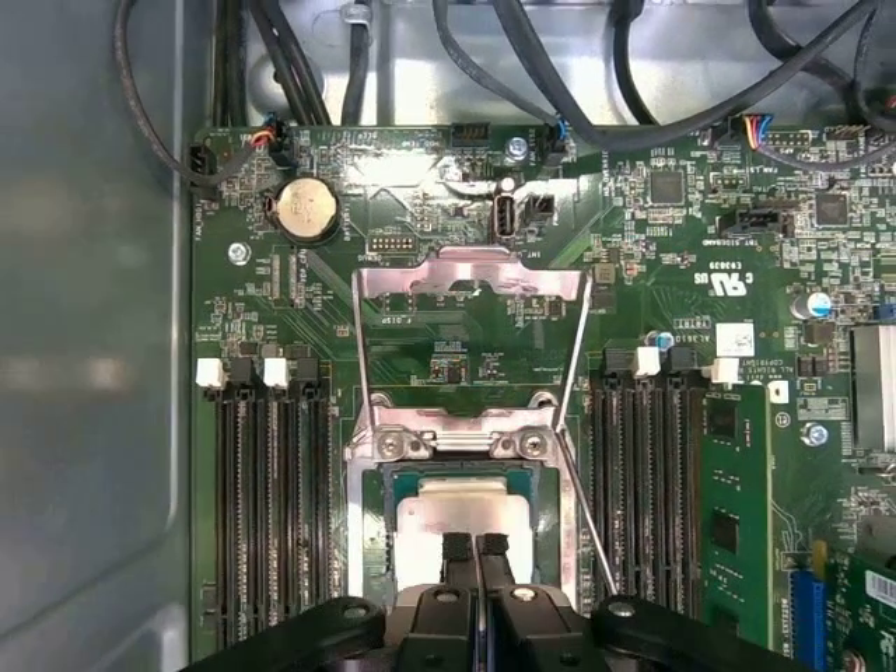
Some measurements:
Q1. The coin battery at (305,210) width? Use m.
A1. It's about 0.023 meters across.

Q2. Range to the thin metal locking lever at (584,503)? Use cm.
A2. Close to 18.4 centimeters.

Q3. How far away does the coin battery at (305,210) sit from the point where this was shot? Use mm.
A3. Close to 182 millimeters.

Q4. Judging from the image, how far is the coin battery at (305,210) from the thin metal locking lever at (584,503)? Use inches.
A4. Just about 5.2 inches.

